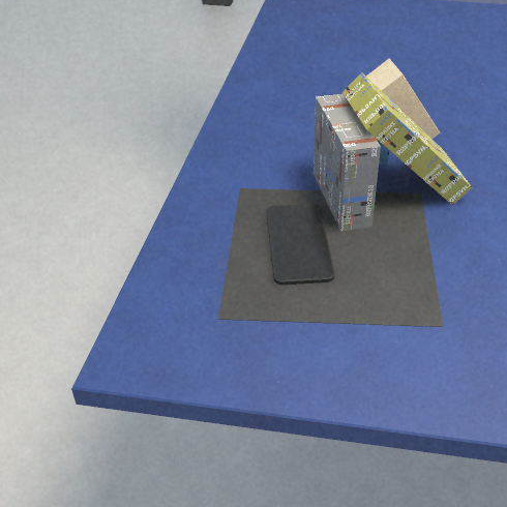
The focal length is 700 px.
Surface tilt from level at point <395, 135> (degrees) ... 90
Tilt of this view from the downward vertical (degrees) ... 50
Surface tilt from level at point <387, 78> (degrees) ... 35
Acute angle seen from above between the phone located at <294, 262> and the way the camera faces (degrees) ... 2
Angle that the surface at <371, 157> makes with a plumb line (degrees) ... 0
